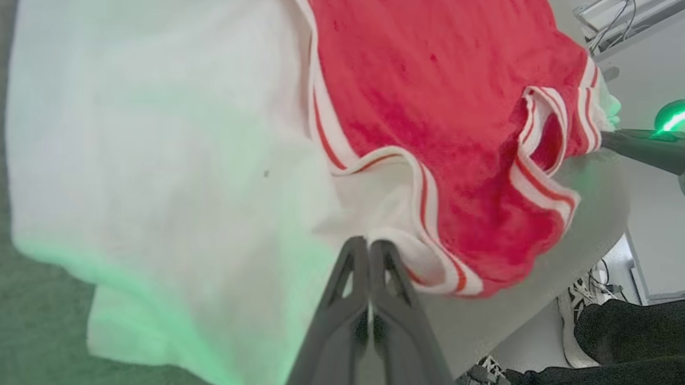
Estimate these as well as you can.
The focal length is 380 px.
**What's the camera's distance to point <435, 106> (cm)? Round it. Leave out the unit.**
20

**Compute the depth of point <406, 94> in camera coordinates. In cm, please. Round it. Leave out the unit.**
18

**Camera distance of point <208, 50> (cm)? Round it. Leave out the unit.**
13

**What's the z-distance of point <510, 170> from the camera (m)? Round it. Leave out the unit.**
0.22

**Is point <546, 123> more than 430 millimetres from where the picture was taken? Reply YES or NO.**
NO

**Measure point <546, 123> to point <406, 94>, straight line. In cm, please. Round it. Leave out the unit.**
13

